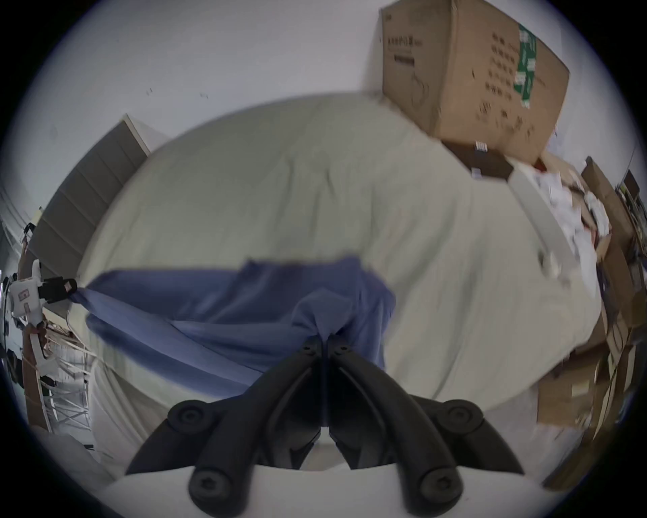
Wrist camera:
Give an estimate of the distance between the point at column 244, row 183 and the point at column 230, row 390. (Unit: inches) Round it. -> Straight line: 14 inches.
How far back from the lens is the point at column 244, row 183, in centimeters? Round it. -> Maybe 36 centimeters.
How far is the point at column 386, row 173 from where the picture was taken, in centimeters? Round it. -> Roughly 33 centimeters.
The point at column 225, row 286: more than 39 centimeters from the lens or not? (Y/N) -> N.
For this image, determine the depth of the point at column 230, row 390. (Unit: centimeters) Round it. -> 16 centimeters, roughly.
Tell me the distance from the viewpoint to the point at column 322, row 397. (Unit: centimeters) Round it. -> Roughly 8 centimeters from the viewpoint.
